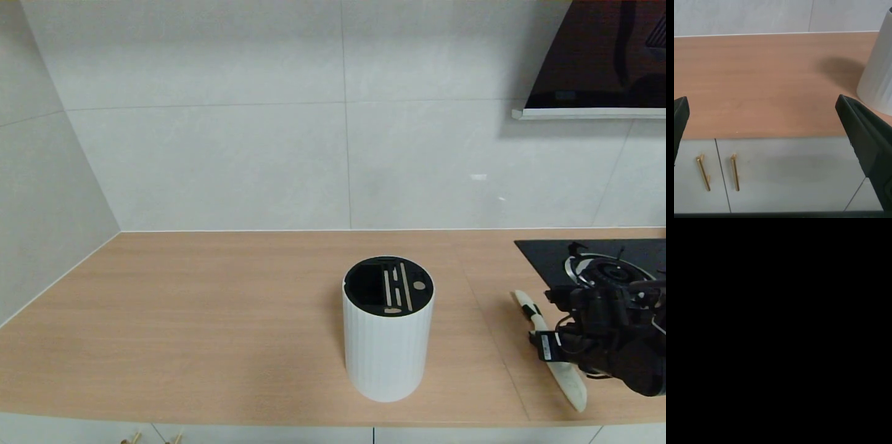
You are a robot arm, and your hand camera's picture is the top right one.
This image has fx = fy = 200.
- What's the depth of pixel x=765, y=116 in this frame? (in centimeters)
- Roughly 45.2 centimeters.
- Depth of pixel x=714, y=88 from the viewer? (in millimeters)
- 523 millimeters or so.
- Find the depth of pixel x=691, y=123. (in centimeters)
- About 41.1 centimeters.
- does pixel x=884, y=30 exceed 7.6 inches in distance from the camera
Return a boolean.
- true
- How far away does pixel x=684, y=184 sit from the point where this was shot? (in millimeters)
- Approximately 538 millimeters.
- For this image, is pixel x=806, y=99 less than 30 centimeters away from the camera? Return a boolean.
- false
